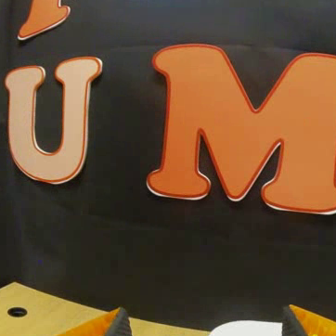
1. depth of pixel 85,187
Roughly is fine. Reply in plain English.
Looks like 59 cm.
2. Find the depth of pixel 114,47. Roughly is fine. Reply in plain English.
Approximately 52 cm.
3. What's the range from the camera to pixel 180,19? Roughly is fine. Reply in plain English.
That's 47 cm.
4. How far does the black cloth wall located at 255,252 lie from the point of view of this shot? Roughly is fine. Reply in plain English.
Depth: 49 cm.
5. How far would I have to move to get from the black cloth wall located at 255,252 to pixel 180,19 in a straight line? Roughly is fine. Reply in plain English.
50 cm or so.
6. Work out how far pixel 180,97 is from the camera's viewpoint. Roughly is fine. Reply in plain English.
Maybe 48 cm.
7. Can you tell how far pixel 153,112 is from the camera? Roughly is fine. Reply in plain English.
The camera is 51 cm from pixel 153,112.
